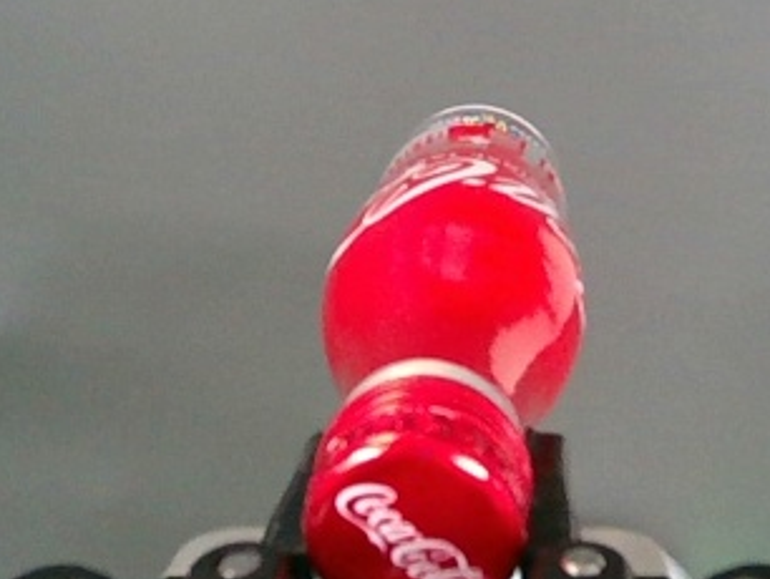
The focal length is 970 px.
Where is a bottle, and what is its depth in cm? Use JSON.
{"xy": [454, 298], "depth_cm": 15.6}
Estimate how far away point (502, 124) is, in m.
0.243
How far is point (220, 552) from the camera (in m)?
0.111
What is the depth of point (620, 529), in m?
0.667
